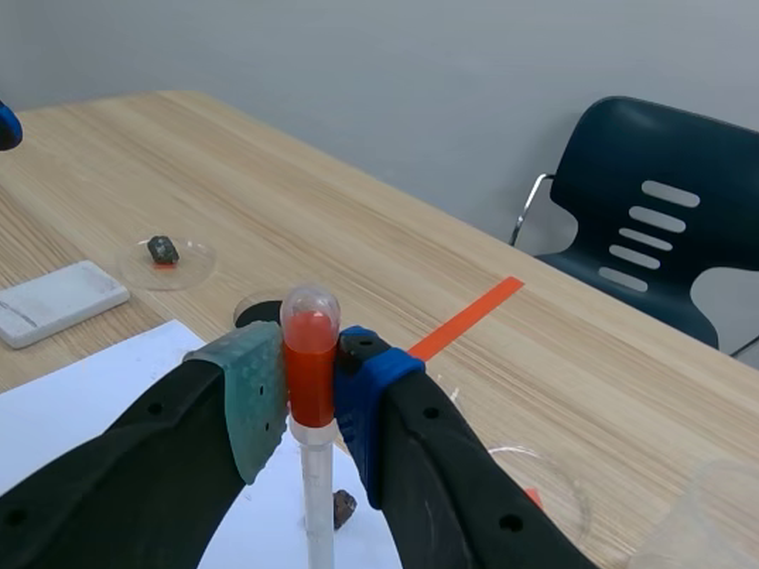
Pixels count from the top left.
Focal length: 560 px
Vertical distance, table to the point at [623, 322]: 0.0 in
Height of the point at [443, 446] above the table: 10.3 in
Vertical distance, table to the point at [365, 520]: 0.0 in
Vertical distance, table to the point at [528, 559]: 10.6 in
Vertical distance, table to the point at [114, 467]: 10.2 in
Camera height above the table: 12.7 in
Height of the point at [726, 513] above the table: 2.2 in
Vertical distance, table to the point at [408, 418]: 10.2 in
